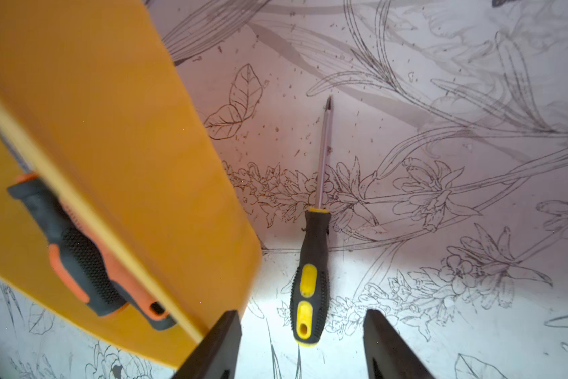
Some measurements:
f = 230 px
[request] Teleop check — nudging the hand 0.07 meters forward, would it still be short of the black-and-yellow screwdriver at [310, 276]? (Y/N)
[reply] N.
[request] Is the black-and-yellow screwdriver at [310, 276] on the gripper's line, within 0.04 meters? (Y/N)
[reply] Y.
